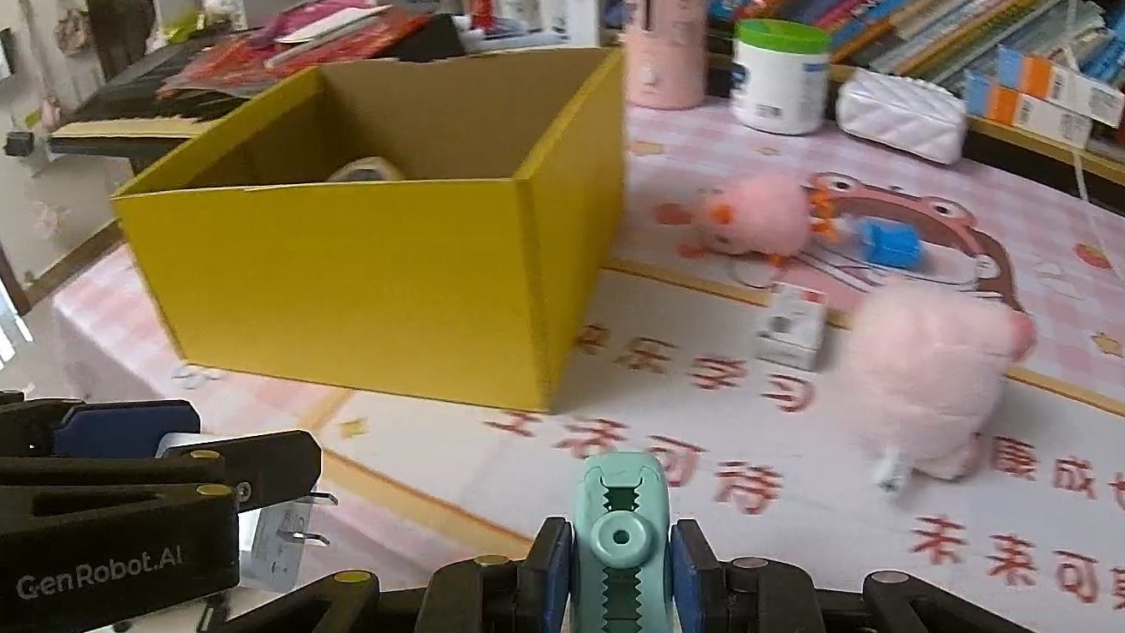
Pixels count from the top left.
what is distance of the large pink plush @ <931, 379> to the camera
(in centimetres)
The range from the camera to the large pink plush @ <931, 379> is 23.3 cm.
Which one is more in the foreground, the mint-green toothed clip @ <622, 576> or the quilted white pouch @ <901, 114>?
The nearer to the camera, of the mint-green toothed clip @ <622, 576> and the quilted white pouch @ <901, 114>, is the mint-green toothed clip.
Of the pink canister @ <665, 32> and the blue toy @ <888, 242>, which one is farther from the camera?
Ranking the blue toy @ <888, 242> and the pink canister @ <665, 32> by depth, the farther comes out as the pink canister.
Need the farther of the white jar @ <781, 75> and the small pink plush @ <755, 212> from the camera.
As for the white jar @ <781, 75> and the small pink plush @ <755, 212>, the farther away is the white jar.
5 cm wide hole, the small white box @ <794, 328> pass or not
yes
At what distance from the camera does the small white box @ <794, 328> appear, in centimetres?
The small white box @ <794, 328> lies at roughly 32.4 cm from the camera.
